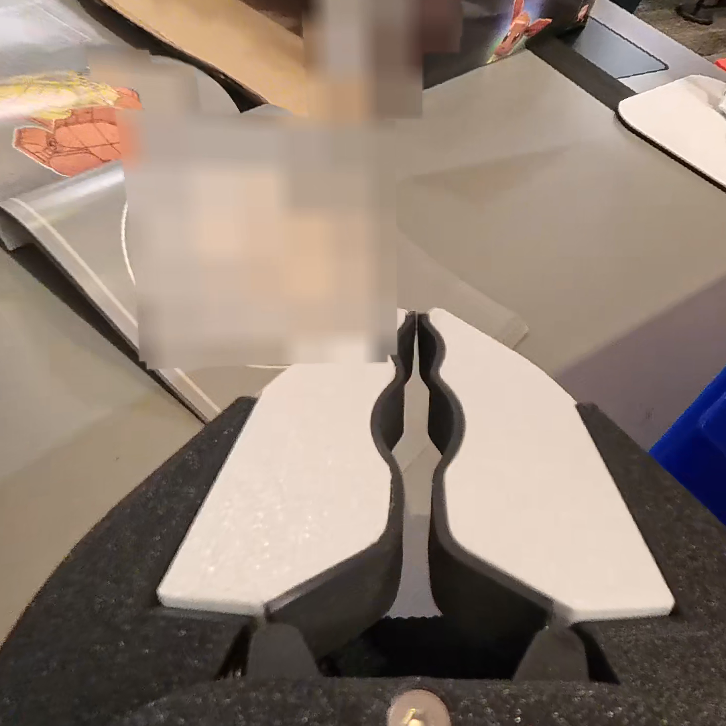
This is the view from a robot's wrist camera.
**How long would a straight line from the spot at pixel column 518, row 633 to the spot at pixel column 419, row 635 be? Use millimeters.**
102 mm.

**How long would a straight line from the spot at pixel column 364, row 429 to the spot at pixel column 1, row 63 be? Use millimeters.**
335 mm.

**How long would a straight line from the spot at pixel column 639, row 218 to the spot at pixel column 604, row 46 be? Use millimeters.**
253 mm.

